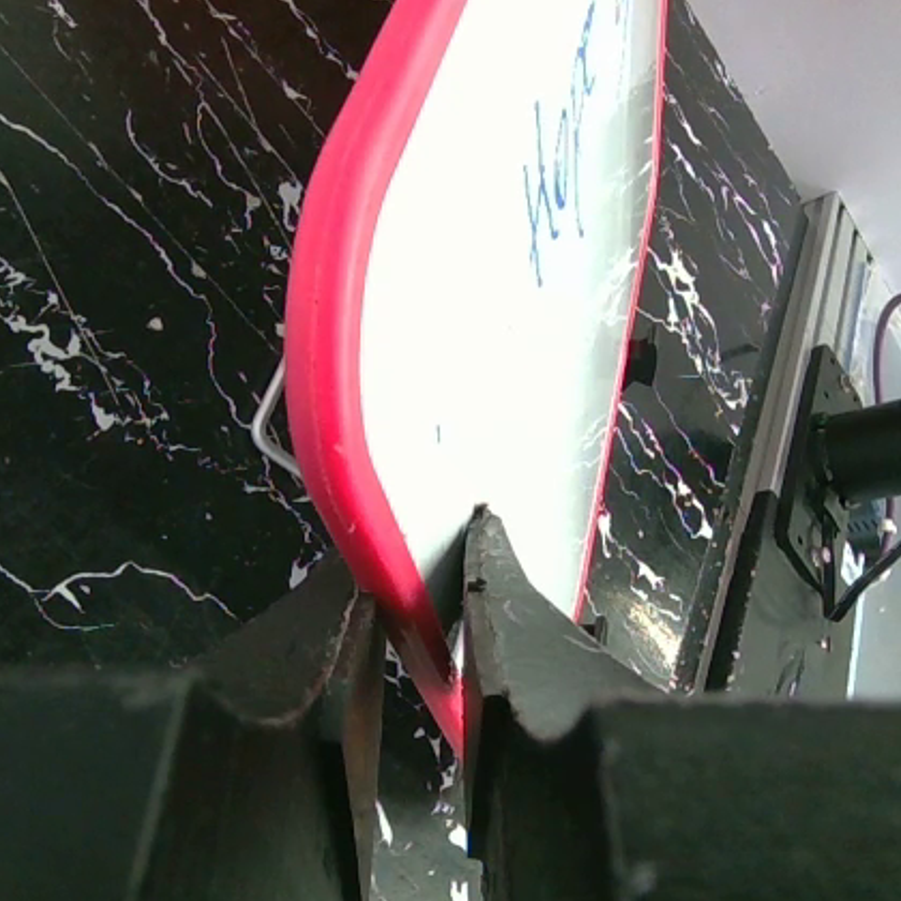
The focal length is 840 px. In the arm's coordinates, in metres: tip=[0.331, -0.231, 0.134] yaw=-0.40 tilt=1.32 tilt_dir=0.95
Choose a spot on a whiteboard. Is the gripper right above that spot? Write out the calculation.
Whiteboard: at (475, 232)
Where the gripper would land: (130, 613)
Gap right in the picture ≈ -0.019 m, after correcting for the viewing angle (in raw pixels, the point is right of the landing spot)
Gap up in the picture ≈ 0.038 m
Picture right, in the arm's axes = (cos(yaw), sin(yaw)) = (cos(-0.40), sin(-0.40)) = (0.921, -0.389)
Picture up, in the arm's axes = (-sin(yaw), cos(yaw)) = (0.389, 0.921)
Move = gap right × picture right + gap up × picture up = -0.019 × (0.921, -0.389) + 0.038 × (0.389, 0.921) = (-0.003, 0.042) m
Goal = tip + move = (0.331, -0.231) + (-0.003, 0.042) = (0.328, -0.189) m
Length of the move = √((-0.003)² + 0.042²) = 0.042 m
Lined up (within 0.02 m)? 0.042 ≥ 0.02, so no
